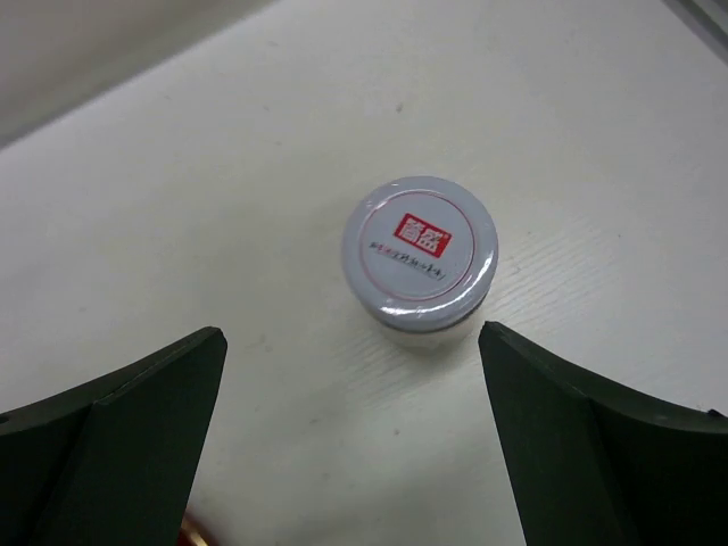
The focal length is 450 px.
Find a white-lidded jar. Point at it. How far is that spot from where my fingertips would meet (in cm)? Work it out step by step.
Where the fingertips would meet: pixel (351, 335), depth ≈ 14.9 cm
White-lidded jar: pixel (421, 239), depth ≈ 17.5 cm
Ahead = object depth − fingertip depth = 17.5 − 14.9 = 2.6 cm
Right of the fingertips ≈ 2.7 cm
Down from the fingertips ≈ -3.4 cm
Distance = √(ahead² + right² + down²) = √(2.6² + 2.7² + (-3.4)²) = 5.1 cm
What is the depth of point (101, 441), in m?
0.08
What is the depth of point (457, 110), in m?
0.30
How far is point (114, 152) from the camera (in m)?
0.33
